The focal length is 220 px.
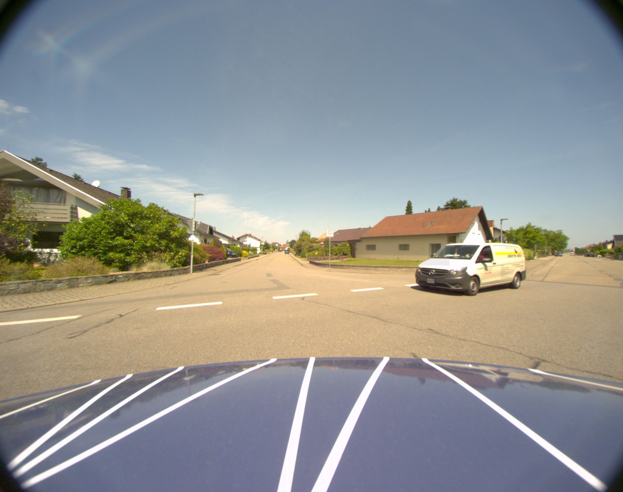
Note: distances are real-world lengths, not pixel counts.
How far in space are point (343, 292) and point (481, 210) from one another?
2977 centimetres

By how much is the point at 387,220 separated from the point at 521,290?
101ft

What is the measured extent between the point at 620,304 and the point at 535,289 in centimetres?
253

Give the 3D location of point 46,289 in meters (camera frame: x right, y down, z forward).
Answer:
(-9.37, 1.44, 7.69)

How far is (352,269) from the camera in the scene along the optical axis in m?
17.2

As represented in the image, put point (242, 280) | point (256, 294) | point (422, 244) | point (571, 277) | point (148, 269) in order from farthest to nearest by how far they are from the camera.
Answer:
point (422, 244) → point (571, 277) → point (148, 269) → point (242, 280) → point (256, 294)

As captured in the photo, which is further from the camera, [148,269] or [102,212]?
[102,212]

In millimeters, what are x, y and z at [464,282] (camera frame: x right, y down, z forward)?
(5029, 1117, 7264)

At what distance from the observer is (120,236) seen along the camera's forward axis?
13286mm

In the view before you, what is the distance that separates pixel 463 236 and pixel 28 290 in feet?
111

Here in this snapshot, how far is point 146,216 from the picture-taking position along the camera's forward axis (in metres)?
14.3

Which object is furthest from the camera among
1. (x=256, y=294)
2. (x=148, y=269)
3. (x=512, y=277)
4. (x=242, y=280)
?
(x=148, y=269)

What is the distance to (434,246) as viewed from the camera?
29.2m

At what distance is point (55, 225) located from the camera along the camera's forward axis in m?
14.5

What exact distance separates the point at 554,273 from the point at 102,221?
104 feet

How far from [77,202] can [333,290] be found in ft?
60.2

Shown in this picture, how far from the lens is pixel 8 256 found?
8.46 m

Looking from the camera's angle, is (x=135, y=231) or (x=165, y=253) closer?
(x=135, y=231)

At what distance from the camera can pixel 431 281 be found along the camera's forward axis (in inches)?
320

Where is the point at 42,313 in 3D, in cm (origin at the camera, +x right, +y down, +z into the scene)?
(-738, 178, 598)

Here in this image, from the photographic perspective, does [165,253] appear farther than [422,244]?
No

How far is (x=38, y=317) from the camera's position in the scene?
550 centimetres

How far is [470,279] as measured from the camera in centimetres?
721
